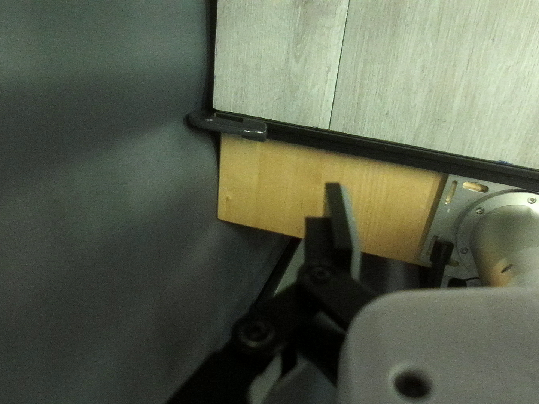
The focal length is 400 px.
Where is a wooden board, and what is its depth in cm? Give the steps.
Pixel: (275, 173)
Endpoints: (219, 174), (431, 219)
Apparent size = √((431 − 219)² + (219 − 174)²) = 217 px
True size ≈ 29.0 cm
Depth = focal length × true size / apparent size = 400 × 29.0 / 217 = 53.5 cm
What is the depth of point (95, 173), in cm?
37.5
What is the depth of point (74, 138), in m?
0.348
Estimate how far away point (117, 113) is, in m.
0.388
